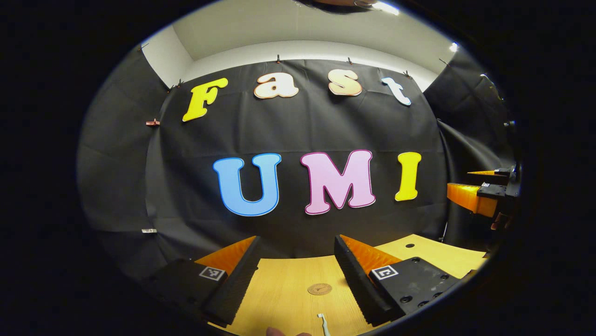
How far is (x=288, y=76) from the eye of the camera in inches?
27.75

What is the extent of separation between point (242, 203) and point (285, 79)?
790 millimetres

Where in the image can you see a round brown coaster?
[319,289]

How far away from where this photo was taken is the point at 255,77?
0.703 m

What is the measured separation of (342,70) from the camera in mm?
710

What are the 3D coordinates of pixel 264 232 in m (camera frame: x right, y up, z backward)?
(-0.158, -0.339, -0.660)

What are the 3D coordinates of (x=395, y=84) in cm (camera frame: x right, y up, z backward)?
(68.8, 69.0, -69.5)

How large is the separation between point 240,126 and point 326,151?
43.0 centimetres

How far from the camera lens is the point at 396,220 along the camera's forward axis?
0.680 metres

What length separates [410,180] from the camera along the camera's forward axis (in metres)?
0.671

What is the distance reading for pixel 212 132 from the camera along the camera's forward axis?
0.642 meters

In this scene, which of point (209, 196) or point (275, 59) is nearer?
point (209, 196)

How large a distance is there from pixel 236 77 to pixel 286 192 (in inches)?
33.30

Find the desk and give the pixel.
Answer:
(284, 294)

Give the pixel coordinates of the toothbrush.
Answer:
[326, 330]

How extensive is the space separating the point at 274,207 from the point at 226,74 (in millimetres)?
987

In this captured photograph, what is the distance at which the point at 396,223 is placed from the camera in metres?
0.681

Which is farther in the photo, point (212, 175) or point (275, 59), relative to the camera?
point (275, 59)

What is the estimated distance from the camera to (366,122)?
0.683 metres
